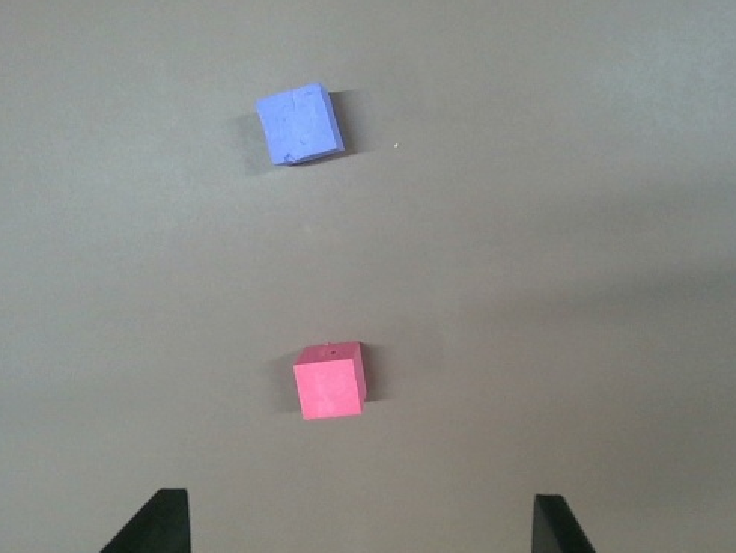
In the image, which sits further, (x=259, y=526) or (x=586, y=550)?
(x=259, y=526)

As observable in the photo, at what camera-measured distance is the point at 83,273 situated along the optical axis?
63.8 cm

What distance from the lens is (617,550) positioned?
64.1 centimetres

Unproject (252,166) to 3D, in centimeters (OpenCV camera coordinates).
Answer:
(-11.7, -11.1, 60.3)

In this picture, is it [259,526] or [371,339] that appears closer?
[371,339]

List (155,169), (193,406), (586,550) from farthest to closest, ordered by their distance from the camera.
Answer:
(193,406)
(155,169)
(586,550)

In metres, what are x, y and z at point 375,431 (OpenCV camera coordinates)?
(0.009, 0.172, 0.641)

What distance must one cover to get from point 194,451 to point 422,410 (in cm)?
26.3

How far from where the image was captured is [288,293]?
622 millimetres

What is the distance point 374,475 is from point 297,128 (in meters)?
0.382

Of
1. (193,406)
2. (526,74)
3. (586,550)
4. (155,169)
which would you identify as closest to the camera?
(586,550)

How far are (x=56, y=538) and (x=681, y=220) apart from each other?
792mm

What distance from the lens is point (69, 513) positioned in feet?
2.267

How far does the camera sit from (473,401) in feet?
2.051

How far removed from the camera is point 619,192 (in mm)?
575

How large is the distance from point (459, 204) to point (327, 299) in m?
0.169

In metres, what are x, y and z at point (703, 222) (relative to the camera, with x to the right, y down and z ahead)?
(0.339, -0.055, 0.572)

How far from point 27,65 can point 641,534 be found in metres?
0.823

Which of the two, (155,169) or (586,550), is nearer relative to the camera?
(586,550)

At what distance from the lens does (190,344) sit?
25.25 inches

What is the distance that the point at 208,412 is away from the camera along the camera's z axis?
654 millimetres

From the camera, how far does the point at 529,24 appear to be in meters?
0.557

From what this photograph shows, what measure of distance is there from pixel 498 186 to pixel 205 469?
45.2 cm
